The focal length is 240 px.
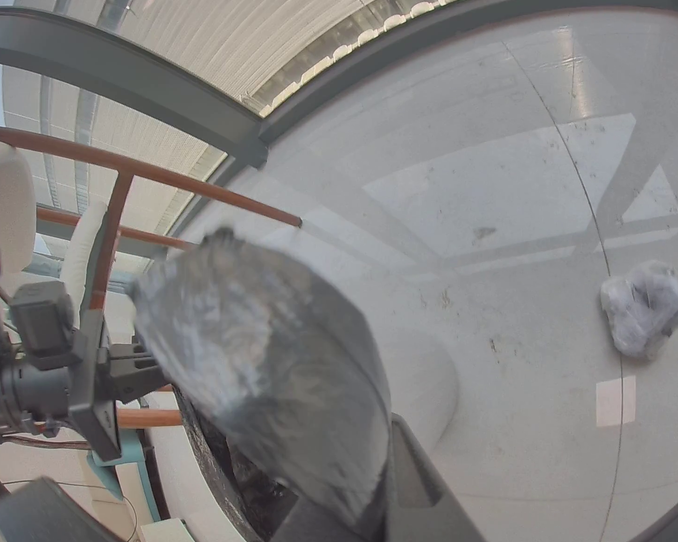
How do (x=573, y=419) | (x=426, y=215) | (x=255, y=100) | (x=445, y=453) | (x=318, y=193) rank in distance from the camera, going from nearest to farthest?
(x=573, y=419)
(x=445, y=453)
(x=426, y=215)
(x=318, y=193)
(x=255, y=100)

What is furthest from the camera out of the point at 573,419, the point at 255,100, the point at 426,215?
the point at 255,100

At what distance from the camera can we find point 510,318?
26.5cm

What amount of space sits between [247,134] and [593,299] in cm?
99.1

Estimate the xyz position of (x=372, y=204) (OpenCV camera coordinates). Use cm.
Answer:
(6.3, -13.1, 46.5)

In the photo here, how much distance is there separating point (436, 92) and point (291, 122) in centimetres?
48.9

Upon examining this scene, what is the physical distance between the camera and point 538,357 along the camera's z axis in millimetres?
229

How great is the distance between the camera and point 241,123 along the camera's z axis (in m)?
0.76

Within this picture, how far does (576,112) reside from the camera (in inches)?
9.10

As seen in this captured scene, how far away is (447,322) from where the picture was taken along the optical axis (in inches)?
12.72

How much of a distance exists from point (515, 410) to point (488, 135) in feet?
1.41

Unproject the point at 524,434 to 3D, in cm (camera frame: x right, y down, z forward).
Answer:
(23.6, 21.4, 21.3)

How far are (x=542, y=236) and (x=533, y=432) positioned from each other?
0.27 m

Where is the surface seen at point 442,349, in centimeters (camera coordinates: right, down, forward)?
(14.9, 11.4, 32.0)

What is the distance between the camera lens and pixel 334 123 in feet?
2.00

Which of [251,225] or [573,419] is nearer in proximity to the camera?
[573,419]

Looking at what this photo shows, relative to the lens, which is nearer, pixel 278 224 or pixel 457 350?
pixel 457 350

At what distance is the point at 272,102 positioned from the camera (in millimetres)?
755

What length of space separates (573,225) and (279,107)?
2.936 feet

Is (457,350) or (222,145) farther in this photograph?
(222,145)

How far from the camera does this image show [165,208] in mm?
1383

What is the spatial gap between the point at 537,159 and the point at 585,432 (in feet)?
1.29

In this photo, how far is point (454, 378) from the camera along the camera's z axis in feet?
0.97
